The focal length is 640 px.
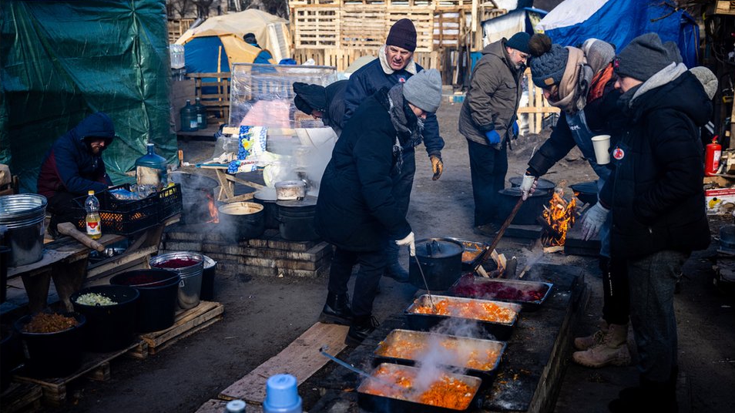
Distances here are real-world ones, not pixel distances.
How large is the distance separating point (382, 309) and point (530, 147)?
29.0 feet

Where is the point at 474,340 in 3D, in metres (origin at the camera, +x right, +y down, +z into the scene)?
(0.71, 0.89, 4.27)

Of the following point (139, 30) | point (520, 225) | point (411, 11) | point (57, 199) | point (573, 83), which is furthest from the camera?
point (411, 11)

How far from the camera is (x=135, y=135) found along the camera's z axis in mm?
12778

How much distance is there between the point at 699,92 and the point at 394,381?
8.31 ft

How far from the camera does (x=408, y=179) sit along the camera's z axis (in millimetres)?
6945

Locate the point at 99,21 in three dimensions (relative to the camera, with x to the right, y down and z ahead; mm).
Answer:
(-4935, -3406, 11809)

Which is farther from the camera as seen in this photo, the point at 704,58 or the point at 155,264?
the point at 704,58

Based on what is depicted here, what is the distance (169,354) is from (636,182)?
3.92m

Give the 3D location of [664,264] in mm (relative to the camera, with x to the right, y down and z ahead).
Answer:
(1855, 363, 4010)

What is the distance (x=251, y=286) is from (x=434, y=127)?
269cm

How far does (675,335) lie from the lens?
162 inches

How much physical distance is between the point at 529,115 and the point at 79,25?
9.85m

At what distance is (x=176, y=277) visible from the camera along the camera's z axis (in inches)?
219

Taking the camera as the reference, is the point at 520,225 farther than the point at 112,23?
No

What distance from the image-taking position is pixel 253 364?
5.30m

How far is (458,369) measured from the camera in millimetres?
3947

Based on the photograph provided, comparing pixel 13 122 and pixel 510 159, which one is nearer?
pixel 13 122

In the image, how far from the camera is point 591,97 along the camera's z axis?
5150 millimetres

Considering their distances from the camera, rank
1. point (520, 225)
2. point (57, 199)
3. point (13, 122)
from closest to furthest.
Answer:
point (57, 199) < point (520, 225) < point (13, 122)

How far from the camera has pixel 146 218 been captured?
6.26m

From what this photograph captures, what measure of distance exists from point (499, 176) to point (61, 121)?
7.73 metres

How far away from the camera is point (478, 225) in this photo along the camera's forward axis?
8686 mm
